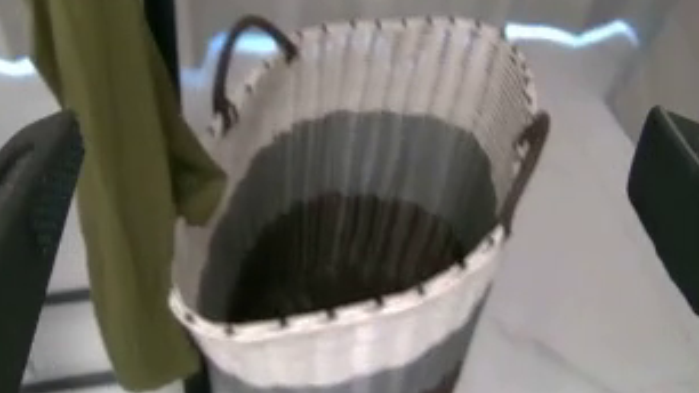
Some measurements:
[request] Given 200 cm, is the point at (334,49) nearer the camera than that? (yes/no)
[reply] Yes.
